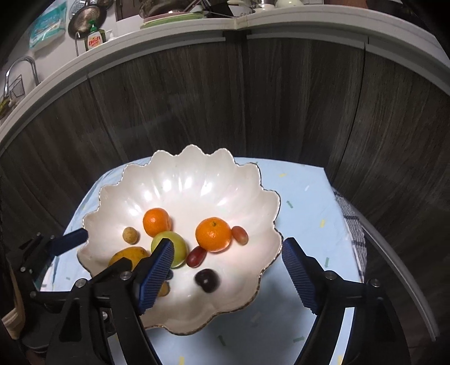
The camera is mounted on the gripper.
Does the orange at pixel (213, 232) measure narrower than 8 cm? Yep
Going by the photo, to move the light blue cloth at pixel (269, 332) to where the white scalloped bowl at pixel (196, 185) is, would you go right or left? Left
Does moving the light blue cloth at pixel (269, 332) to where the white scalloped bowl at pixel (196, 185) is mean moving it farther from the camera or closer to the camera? Farther
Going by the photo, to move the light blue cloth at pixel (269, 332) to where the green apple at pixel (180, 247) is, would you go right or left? Left
